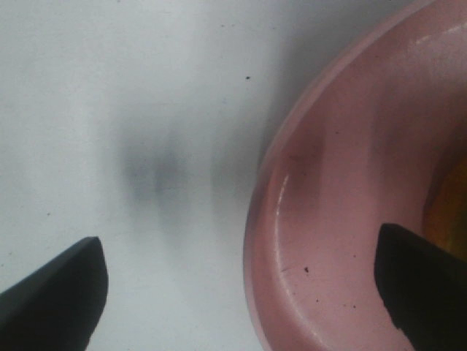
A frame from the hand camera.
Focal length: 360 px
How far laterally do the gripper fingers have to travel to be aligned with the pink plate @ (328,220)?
Roughly 42 mm right.
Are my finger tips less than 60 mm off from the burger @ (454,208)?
No.
